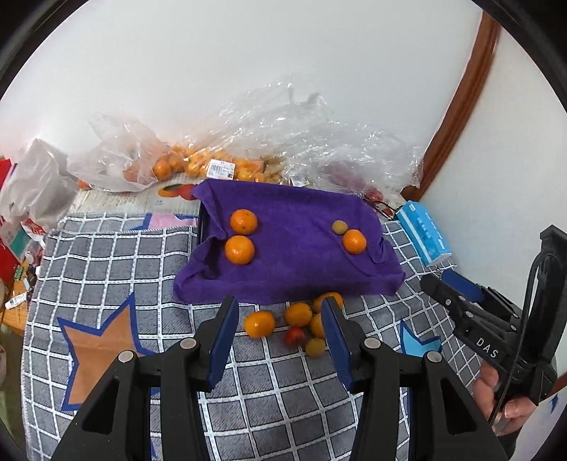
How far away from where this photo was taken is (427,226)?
1.360 ft

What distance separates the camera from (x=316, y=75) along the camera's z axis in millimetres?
363

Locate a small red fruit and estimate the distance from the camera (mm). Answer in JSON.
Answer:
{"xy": [296, 336], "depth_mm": 239}

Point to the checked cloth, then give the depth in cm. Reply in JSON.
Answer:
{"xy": [107, 268], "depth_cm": 23.5}

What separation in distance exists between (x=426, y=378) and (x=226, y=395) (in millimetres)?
203

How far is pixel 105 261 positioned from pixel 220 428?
0.264 metres

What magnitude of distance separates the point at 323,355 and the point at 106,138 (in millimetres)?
418

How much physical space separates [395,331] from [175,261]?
34.6 cm

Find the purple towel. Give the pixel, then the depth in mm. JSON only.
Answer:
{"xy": [294, 227], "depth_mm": 379}

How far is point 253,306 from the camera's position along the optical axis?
26.9 centimetres

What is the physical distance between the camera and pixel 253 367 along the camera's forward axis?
21.8 centimetres

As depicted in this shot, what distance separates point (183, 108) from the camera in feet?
1.183

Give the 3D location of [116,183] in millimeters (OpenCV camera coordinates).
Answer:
(-278, -106, 283)

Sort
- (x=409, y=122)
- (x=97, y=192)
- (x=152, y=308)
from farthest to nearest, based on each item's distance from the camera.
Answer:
1. (x=409, y=122)
2. (x=97, y=192)
3. (x=152, y=308)

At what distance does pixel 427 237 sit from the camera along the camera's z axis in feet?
1.338

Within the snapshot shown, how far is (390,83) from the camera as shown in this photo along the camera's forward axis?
384mm

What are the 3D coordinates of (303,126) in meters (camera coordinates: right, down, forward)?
(0.049, -0.245, 0.396)

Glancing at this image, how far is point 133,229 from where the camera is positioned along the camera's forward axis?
0.933ft

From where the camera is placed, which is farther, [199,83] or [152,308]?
[199,83]

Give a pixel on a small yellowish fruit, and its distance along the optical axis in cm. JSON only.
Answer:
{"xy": [338, 227], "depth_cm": 38.6}
